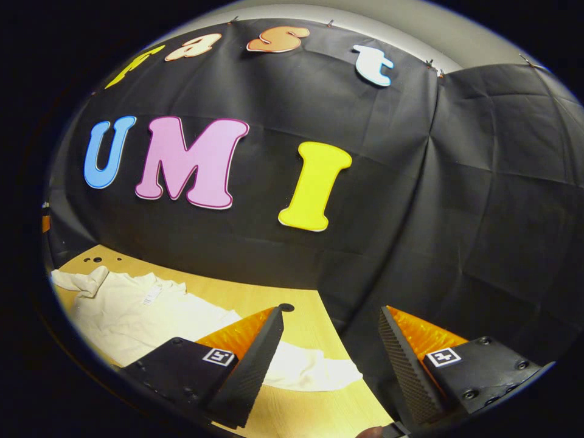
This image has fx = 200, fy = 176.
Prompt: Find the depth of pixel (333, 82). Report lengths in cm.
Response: 51.7 centimeters

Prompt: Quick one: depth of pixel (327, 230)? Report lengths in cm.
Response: 67.5 centimeters

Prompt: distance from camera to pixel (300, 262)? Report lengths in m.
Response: 0.704 meters

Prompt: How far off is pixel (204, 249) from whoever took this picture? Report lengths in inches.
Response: 25.4 inches

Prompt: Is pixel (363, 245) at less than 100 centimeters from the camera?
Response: yep

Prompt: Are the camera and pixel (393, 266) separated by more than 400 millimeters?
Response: yep

